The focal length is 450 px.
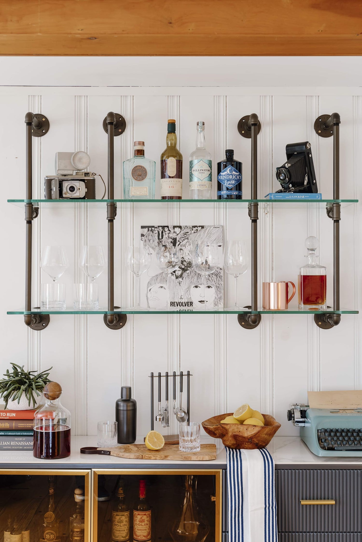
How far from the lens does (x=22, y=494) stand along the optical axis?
1.62 metres

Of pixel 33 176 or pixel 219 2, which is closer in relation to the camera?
pixel 219 2

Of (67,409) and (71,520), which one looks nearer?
(71,520)

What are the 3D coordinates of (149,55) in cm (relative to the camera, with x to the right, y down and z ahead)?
(-12, -80, 166)

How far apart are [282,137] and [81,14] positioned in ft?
3.13

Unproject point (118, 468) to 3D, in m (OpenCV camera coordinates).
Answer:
(-0.22, 0.70, 1.59)

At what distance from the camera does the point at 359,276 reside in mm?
1973

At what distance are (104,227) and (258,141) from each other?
78 centimetres

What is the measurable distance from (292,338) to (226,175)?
30.2 inches

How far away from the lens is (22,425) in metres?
1.72

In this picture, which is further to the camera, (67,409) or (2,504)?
(67,409)

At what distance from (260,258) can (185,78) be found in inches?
32.6

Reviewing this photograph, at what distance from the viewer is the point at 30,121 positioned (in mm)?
1800

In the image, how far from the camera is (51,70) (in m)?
1.80

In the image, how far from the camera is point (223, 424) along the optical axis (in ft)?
5.45

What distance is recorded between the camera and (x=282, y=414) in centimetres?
196

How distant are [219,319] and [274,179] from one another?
2.17 feet

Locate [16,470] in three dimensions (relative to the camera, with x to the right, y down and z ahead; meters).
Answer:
(-0.59, 0.72, 1.60)

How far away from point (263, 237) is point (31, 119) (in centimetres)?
109

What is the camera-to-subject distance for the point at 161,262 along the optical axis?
182 cm

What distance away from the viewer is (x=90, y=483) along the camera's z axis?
1.59 metres
